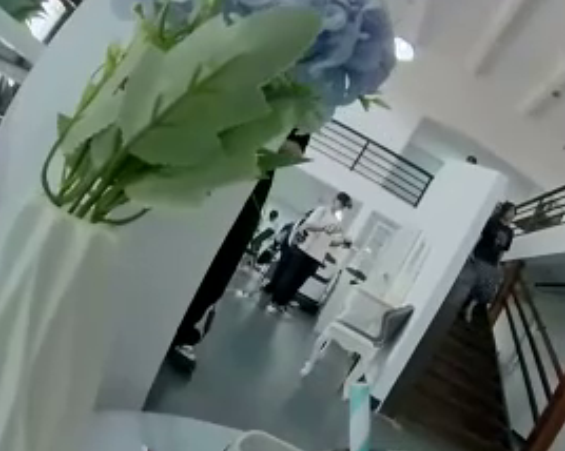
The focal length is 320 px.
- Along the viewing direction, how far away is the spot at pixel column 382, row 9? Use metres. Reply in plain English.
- The z-distance from the camera to the spot at pixel column 382, row 9 is 0.091 m.
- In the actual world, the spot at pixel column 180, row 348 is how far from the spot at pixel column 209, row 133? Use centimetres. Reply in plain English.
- Taking depth into account, the spot at pixel column 180, row 348 and the spot at pixel column 209, row 133 are 157.7 cm apart.
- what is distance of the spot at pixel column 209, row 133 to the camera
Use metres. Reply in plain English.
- In this image, the depth of the spot at pixel column 209, row 133 is roughly 0.107 m.
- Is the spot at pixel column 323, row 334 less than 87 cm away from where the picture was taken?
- no
